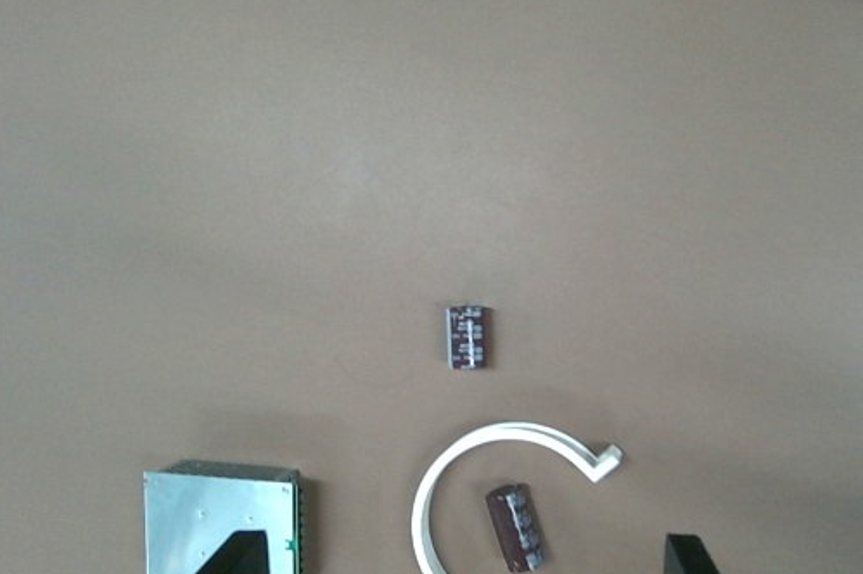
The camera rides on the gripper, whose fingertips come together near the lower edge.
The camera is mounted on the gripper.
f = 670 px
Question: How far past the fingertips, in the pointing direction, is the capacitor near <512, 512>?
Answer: 13.2 in from the fingertips.

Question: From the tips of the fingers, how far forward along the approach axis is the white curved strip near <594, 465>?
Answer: About 13.0 in, forward only.

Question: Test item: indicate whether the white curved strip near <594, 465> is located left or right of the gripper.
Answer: right

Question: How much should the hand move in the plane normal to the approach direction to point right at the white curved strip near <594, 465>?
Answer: It's 2.9 in right and 3.1 in down in the gripper's frame.

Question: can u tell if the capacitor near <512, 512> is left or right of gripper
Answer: Right, no doubt.

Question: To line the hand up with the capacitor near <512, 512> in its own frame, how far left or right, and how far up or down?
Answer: The in-plane displacement from the gripper axis to the capacitor near <512, 512> amounts to 0.5 in right and 4.6 in down.

